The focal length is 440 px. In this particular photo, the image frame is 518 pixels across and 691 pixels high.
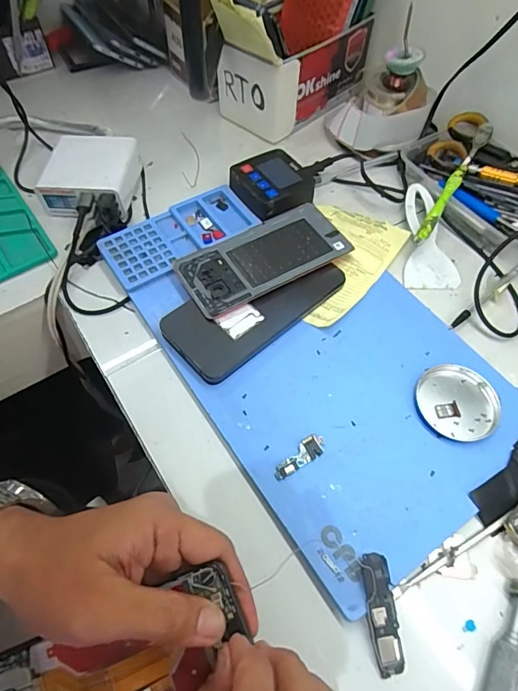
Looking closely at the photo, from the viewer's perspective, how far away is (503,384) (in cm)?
37.1

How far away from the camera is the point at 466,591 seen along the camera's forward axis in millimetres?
290

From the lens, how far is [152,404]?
36.0 centimetres

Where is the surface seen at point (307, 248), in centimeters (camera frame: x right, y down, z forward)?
(4.6, -9.2, 41.8)

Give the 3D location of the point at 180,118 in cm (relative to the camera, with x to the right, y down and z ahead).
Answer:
(-10.6, -30.9, 59.7)

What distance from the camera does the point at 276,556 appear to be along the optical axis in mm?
298

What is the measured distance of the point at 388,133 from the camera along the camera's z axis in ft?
1.649

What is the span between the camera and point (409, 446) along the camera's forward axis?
334 millimetres

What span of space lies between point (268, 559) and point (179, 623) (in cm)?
9.6

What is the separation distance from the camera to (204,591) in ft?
0.782

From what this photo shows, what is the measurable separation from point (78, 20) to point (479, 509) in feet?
2.590

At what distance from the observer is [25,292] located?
416 mm

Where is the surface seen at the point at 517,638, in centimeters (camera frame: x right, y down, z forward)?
(15.7, 17.8, 26.7)

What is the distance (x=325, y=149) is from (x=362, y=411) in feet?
1.165

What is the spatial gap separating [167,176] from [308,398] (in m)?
0.322

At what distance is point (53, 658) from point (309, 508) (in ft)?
0.569

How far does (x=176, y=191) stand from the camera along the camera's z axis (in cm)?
50.3

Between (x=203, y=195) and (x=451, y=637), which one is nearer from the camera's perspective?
(x=451, y=637)

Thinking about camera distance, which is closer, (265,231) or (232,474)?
(232,474)

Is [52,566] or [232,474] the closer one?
[52,566]

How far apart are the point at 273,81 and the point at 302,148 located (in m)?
0.087

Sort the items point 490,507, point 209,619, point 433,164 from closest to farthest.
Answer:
point 209,619, point 490,507, point 433,164

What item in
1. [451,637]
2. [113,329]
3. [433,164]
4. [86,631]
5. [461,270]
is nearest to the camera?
[86,631]
